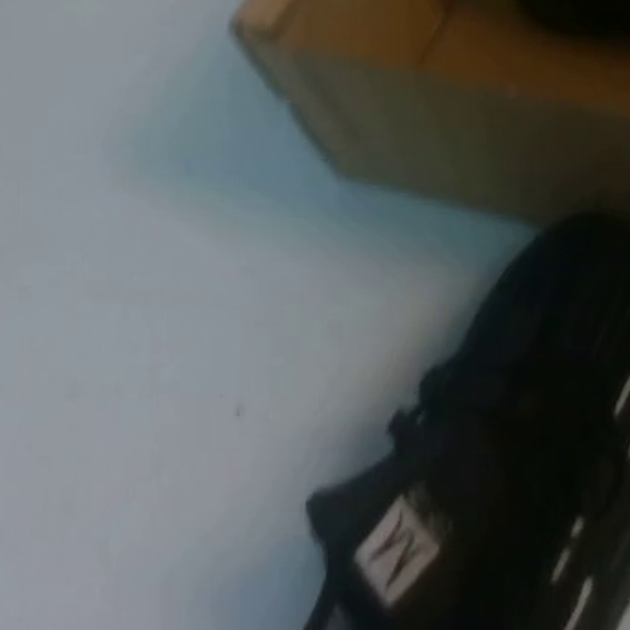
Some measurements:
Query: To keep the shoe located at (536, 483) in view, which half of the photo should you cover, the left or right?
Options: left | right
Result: left
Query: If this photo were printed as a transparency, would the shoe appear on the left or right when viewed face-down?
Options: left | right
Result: left
